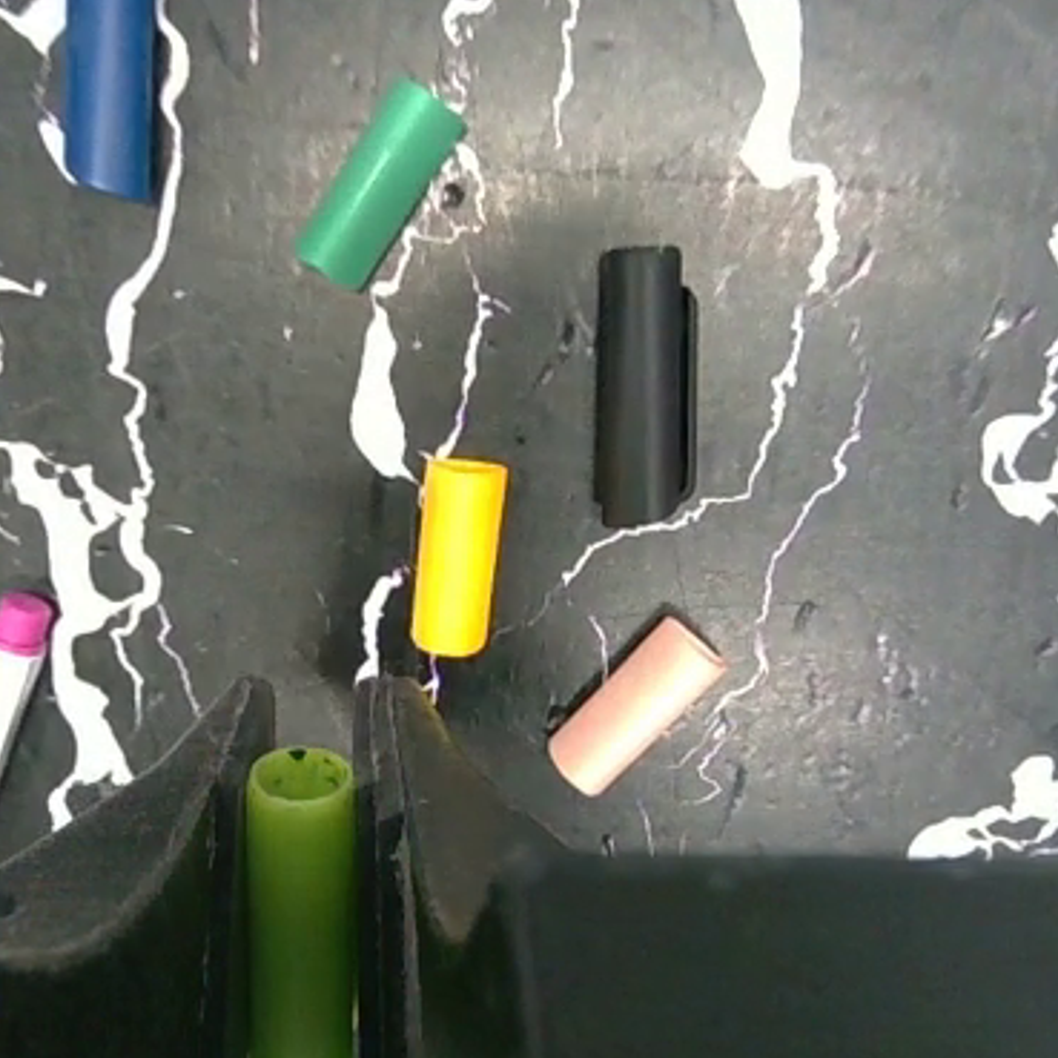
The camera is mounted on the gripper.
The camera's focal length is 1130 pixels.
width of the green cap seen at (x=371, y=199) - 12 millimeters
the green cap seen at (x=371, y=199) end-to-end length - 30 millimeters
depth of the green cap seen at (x=371, y=199) - 165 millimeters
